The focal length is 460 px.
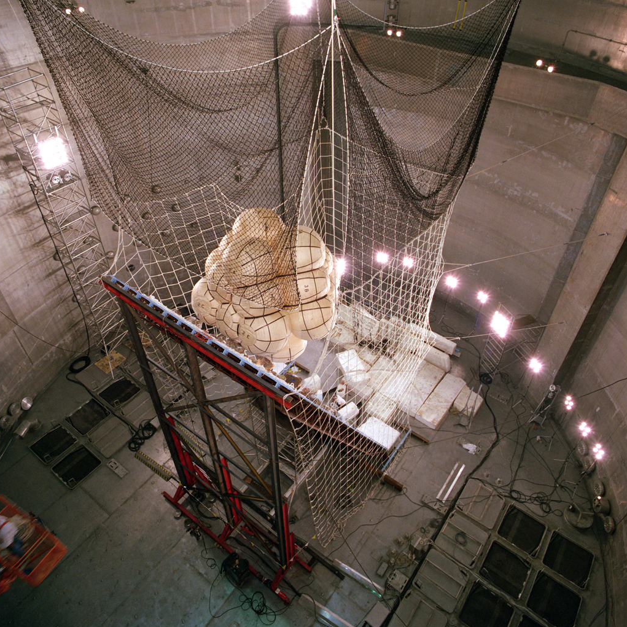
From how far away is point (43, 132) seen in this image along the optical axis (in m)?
5.57

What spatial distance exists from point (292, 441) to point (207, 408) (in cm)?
176

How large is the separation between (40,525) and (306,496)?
2754 millimetres

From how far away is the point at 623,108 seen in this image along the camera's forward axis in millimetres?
4505

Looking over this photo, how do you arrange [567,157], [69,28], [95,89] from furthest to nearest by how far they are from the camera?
[567,157], [95,89], [69,28]

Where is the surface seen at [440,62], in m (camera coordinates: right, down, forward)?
(1.49, -2.95, 5.39)

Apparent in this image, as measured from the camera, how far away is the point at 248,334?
3789mm

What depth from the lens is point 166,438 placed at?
180 inches

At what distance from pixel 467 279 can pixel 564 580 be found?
14.0 feet

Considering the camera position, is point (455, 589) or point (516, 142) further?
point (516, 142)

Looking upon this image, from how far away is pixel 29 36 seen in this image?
504 cm

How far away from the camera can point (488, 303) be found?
23.8 ft

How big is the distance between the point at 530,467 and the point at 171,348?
205 inches

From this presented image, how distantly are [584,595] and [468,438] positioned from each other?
6.51ft

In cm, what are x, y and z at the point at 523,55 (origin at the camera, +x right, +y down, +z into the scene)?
(249, -306, 544)

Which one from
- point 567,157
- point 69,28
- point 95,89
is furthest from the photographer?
point 567,157

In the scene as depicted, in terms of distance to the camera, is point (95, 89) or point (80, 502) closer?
point (95, 89)

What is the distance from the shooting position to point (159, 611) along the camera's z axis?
459cm

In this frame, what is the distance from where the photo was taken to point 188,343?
10.4 feet

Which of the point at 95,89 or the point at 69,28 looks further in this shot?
the point at 95,89

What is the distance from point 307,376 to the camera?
20.8 feet

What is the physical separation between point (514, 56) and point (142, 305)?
513 centimetres

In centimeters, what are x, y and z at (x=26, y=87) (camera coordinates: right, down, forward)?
(-325, -255, 519)
